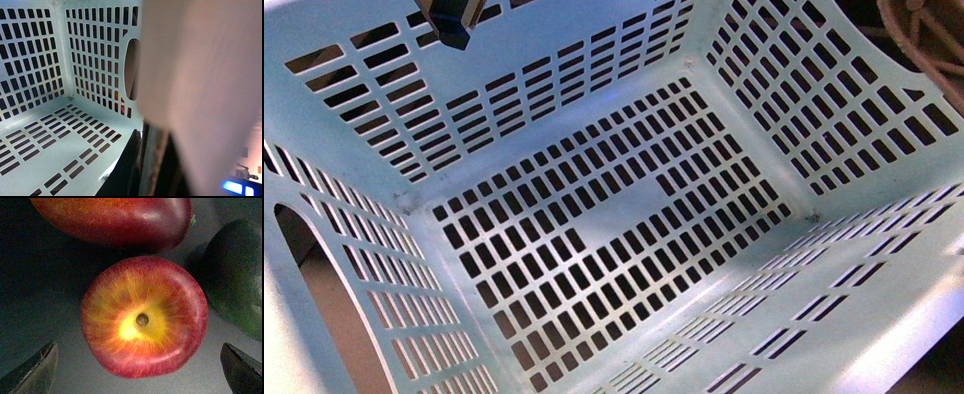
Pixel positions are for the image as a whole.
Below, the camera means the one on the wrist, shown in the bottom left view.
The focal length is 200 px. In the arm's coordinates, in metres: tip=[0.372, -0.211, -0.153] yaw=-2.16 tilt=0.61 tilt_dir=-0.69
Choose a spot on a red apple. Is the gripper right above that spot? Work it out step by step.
Red apple: at (143, 316)
Spot straight below the gripper: (137, 348)
Gap right in the picture ~ 0.002 m
Gap up in the picture ~ 0.016 m
Picture right, in the arm's axes = (cos(yaw), sin(yaw)) = (cos(-2.16), sin(-2.16)) = (-0.556, -0.831)
Picture up, in the arm's axes = (-sin(yaw), cos(yaw)) = (0.831, -0.556)
Move = gap right * picture right + gap up * picture up = 0.002 * (-0.556, -0.831) + 0.016 * (0.831, -0.556) = (0.012, -0.011) m
Goal = tip + move = (0.372, -0.211) + (0.012, -0.011) = (0.384, -0.222) m
Length of the move = sqrt(0.012**2 + (-0.011)**2) = 0.016 m
Lined up (within 0.02 m)? 0.016 < 0.02, so yes
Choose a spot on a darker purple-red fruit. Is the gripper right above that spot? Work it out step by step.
Darker purple-red fruit: at (113, 210)
Spot straight below the gripper: (137, 348)
Gap right in the picture ~ -0.014 m
Gap up in the picture ~ 0.069 m
Picture right, in the arm's axes = (cos(yaw), sin(yaw)) = (cos(-2.16), sin(-2.16)) = (-0.556, -0.831)
Picture up, in the arm's axes = (-sin(yaw), cos(yaw)) = (0.831, -0.556)
Move = gap right * picture right + gap up * picture up = -0.014 * (-0.556, -0.831) + 0.069 * (0.831, -0.556) = (0.065, -0.027) m
Goal = tip + move = (0.372, -0.211) + (0.065, -0.027) = (0.437, -0.238) m
Length of the move = sqrt(0.065**2 + (-0.027)**2) = 0.070 m
Lined up (within 0.02 m)? 0.070 >= 0.02, so no
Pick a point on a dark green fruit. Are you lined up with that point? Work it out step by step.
Dark green fruit: at (247, 277)
Spot straight below the gripper: (137, 348)
Gap right in the picture ~ 0.067 m
Gap up in the picture ~ 0.040 m
Picture right, in the arm's axes = (cos(yaw), sin(yaw)) = (cos(-2.16), sin(-2.16)) = (-0.556, -0.831)
Picture up, in the arm's axes = (-sin(yaw), cos(yaw)) = (0.831, -0.556)
Move = gap right * picture right + gap up * picture up = 0.067 * (-0.556, -0.831) + 0.040 * (0.831, -0.556) = (-0.004, -0.078) m
Goal = tip + move = (0.372, -0.211) + (-0.004, -0.078) = (0.368, -0.289) m
Length of the move = sqrt((-0.004)**2 + (-0.078)**2) = 0.078 m
Lined up (within 0.02 m)? 0.078 >= 0.02, so no
